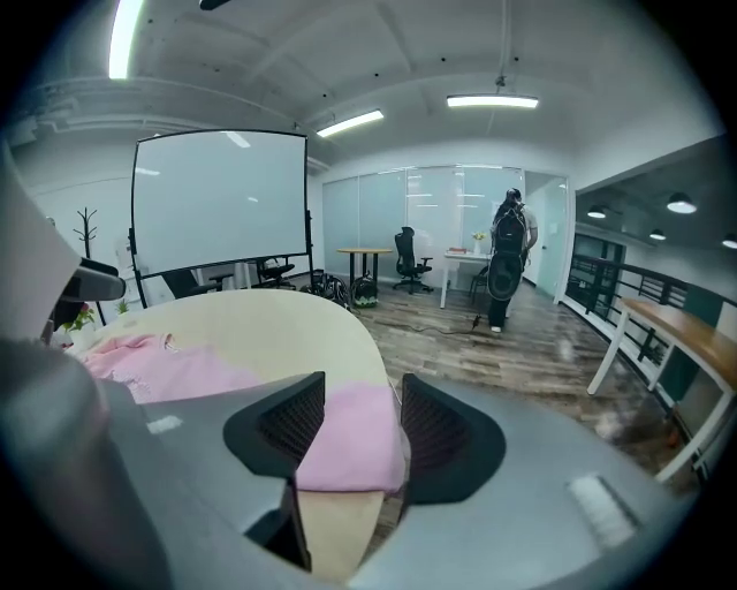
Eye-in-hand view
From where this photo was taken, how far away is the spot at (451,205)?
about 2.78 m
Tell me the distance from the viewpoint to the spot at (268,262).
about 2.87 m
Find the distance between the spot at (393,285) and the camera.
about 3.44 m
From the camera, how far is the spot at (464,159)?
about 2.44 m
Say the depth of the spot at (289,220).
about 1.09 m
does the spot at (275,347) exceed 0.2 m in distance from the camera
yes
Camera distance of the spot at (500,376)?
about 1.02 m
